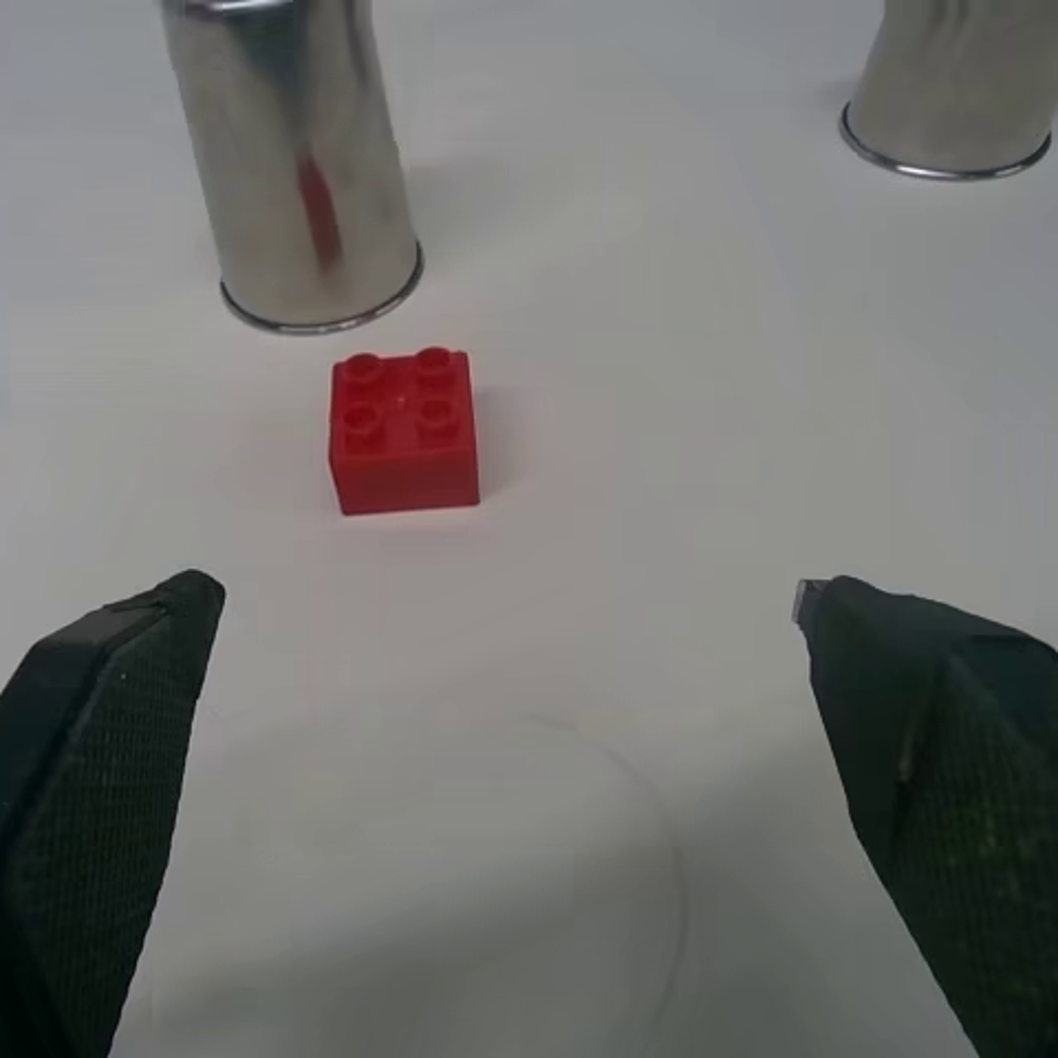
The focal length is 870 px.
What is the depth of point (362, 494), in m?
0.189
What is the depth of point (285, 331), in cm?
23.9
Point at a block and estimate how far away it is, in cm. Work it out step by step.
Pixel: (406, 430)
Opposite edges: (395, 356), (407, 510)
Size in pixels = √((407 - 395)² + (510 - 356)²) = 154 px
Physical size ≈ 3.5 cm
Depth = focal length × physical size / size in pixels = 870 × 3.5 / 154 = 19.8 cm
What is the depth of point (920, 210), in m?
0.246
